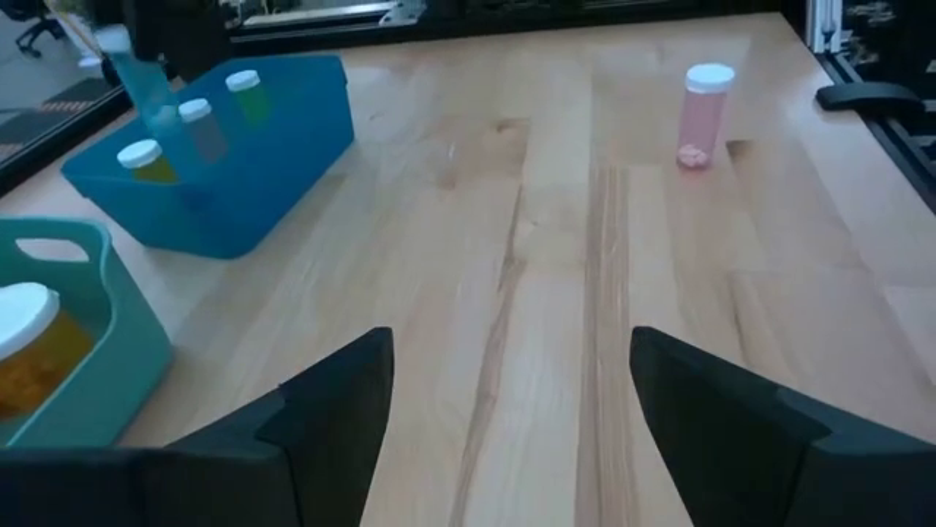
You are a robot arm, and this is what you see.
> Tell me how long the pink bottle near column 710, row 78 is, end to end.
64 millimetres
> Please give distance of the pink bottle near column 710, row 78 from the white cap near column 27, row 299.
367 millimetres
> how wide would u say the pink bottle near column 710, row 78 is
24 millimetres
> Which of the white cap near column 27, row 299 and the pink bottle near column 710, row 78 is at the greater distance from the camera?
The pink bottle
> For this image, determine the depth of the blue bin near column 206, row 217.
291 millimetres
